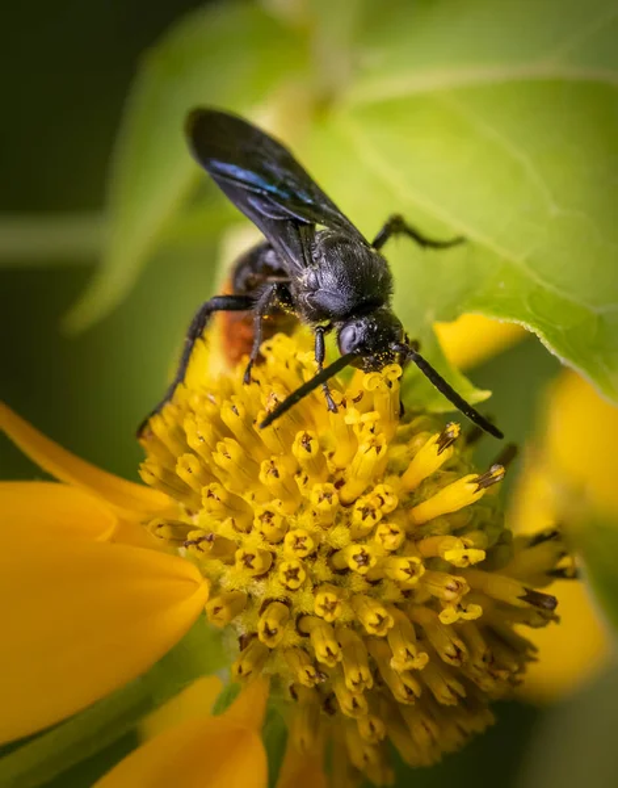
By my estimate, the black wasp near (x=303, y=262) is 7.0 centimetres from the camera.
